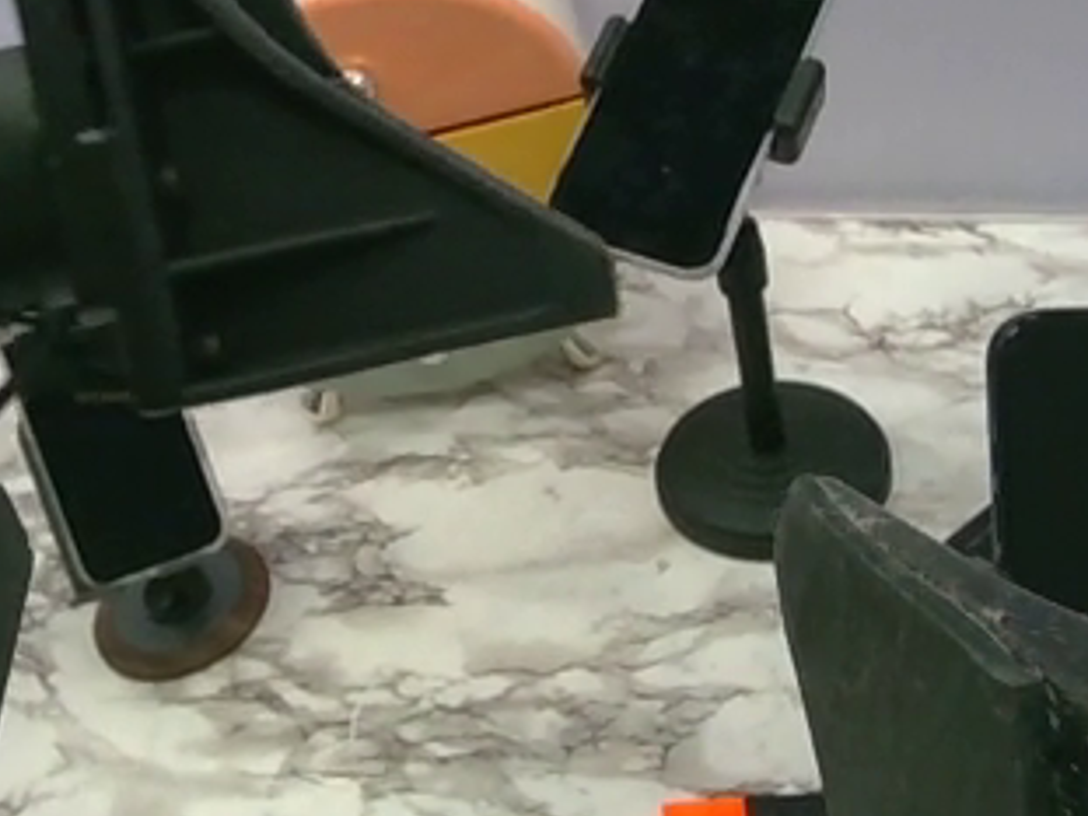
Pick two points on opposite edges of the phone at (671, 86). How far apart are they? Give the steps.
True size ≈ 6.8 cm
Edge pixels: (609, 59), (766, 127)
Size in pixels = √((766 - 609)² + (127 - 59)²) = 171 px
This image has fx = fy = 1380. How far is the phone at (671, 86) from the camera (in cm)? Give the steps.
Depth = focal length × true size / size in pixels = 1380 × 6.8 / 171 = 54.9 cm
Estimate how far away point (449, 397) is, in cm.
78.8
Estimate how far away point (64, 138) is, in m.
0.238
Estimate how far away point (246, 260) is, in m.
0.239
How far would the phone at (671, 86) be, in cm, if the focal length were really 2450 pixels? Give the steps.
Depth = focal length × true size / size in pixels = 2450 × 6.8 / 171 = 97.4 cm
